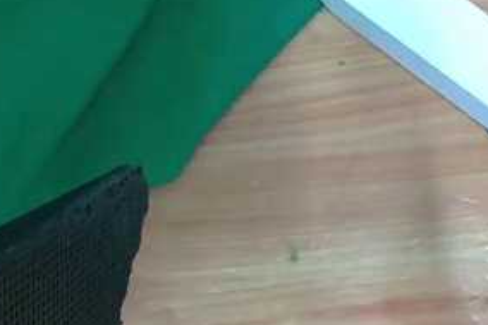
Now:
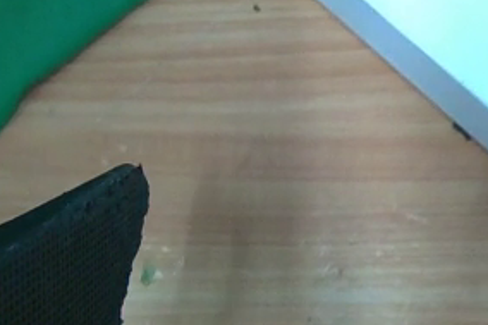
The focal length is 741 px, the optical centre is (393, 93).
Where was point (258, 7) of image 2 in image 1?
[343, 62]
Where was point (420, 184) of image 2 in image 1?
[469, 176]
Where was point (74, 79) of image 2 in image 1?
[227, 128]
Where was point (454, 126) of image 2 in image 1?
out of view
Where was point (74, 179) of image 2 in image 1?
[238, 196]
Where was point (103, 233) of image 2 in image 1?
on the gripper
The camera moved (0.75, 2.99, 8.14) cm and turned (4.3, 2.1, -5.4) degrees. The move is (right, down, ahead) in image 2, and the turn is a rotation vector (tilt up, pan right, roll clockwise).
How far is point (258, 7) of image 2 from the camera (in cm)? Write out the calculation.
Same point in image 1: (343, 62)
Lens distortion: small
Corrected for the turn = (343, 62) rotated by (-4.3, -2.1, 5.4) degrees = (316, 112)
Disparity in y = 112 - 7 = 105 px
Pixels from centre = 112 - 93 = 19 px
Depth = (focal length × move down - pixels from centre × move ahead) / disparity = (741 × 2.99 - 19 × 8.14) / 105 = (2215.59 - 154.66) / 105 = 2060.93 / 105 = 19.6 cm
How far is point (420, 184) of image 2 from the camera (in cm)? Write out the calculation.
Same point in image 1: (469, 176)
Lens distortion: small
Corrected for the turn = (469, 176) rotated by (-4.3, -2.1, 5.4) degrees = (432, 238)
Disparity in y = 238 - 184 = 54 px
Pixels from centre = 238 - 93 = 145 px
Depth = (focal length × move down - pixels from centre × move ahead) / disparity = (741 × 2.99 - 145 × 8.14) / 54 = (2215.59 - 1180.3) / 54 = 1035.29 / 54 = 19.2 cm
